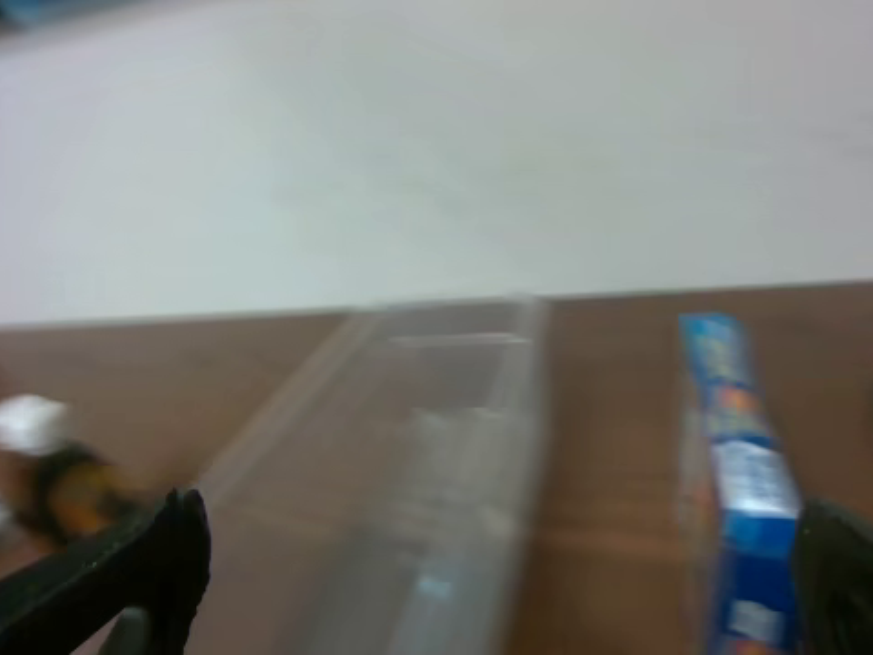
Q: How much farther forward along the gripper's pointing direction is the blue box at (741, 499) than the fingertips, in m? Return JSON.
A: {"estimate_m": 0.092}
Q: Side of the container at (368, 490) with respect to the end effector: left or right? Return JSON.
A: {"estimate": "left"}
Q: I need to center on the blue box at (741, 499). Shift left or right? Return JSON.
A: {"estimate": "right"}
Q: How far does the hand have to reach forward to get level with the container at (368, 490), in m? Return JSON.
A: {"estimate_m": 0.248}
